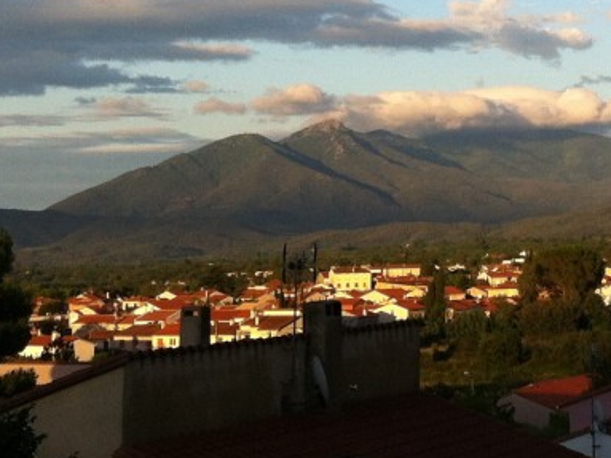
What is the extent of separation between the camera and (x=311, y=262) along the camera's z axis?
16.9 meters

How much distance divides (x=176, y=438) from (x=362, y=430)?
8.33 ft

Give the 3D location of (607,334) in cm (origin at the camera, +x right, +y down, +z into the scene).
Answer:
(1204, 421, 6284)

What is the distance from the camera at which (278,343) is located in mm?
15102

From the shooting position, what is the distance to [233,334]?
74.3 meters

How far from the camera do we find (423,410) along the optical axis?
1677cm

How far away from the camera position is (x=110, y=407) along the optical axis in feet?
42.5

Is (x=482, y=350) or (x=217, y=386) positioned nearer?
(x=217, y=386)

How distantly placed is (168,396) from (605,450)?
274 inches

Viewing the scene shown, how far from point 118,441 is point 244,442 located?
1368 mm

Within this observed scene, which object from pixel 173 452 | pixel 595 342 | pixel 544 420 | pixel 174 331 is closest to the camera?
pixel 173 452

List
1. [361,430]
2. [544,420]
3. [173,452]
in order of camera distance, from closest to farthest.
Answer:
[173,452] < [361,430] < [544,420]

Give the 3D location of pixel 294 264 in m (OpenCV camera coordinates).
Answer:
(-0.11, 0.35, 15.99)

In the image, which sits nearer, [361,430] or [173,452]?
[173,452]

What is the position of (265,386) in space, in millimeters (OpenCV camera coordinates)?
(-367, 1466, 14807)

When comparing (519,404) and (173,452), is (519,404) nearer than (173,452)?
No

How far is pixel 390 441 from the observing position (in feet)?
50.0

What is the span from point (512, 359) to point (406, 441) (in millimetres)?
54497

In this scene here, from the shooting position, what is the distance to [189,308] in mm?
16329

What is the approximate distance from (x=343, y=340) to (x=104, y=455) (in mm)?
3985

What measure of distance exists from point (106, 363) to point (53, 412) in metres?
0.65

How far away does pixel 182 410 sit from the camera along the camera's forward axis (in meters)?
13.5

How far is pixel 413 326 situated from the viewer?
1773cm
